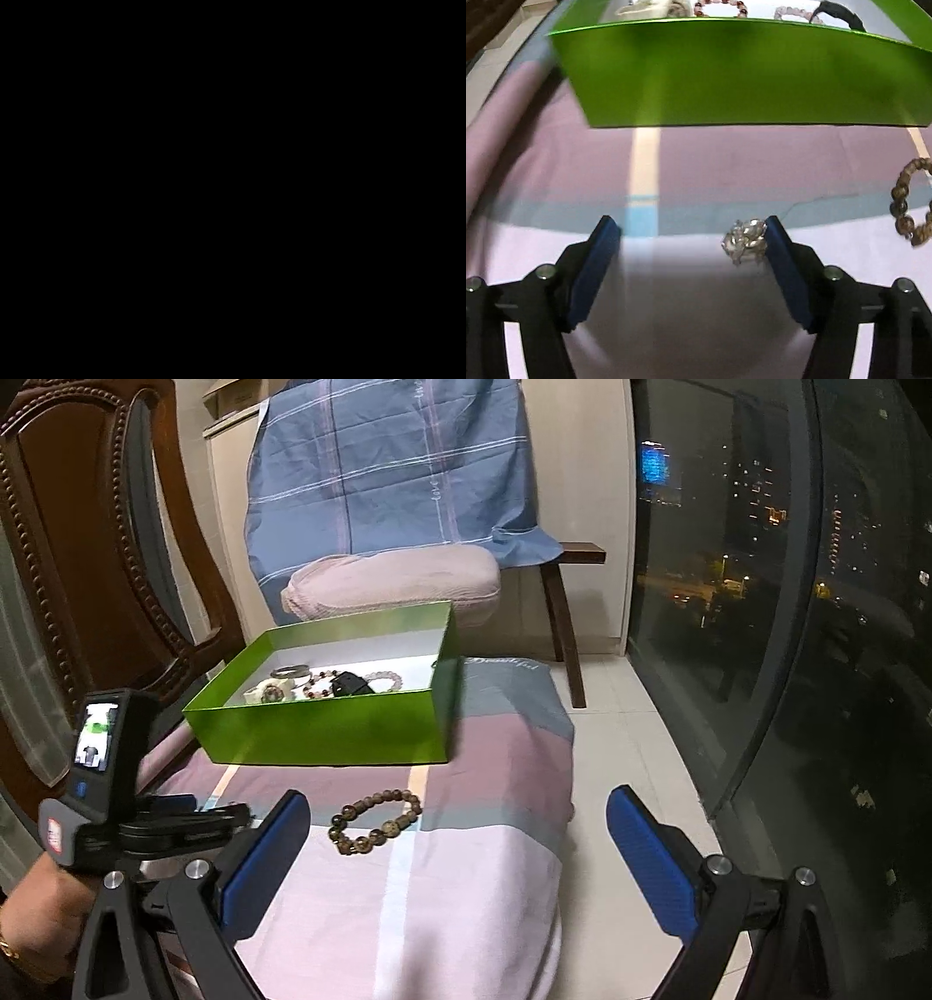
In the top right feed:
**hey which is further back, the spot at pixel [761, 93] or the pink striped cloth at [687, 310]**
the spot at pixel [761, 93]

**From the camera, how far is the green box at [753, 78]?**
approximately 116 mm

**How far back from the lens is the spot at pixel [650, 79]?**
approximately 114 mm

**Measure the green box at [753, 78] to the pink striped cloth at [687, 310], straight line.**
approximately 107 mm

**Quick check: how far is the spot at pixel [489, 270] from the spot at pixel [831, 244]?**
approximately 172 mm

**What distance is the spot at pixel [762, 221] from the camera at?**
approximately 123 mm

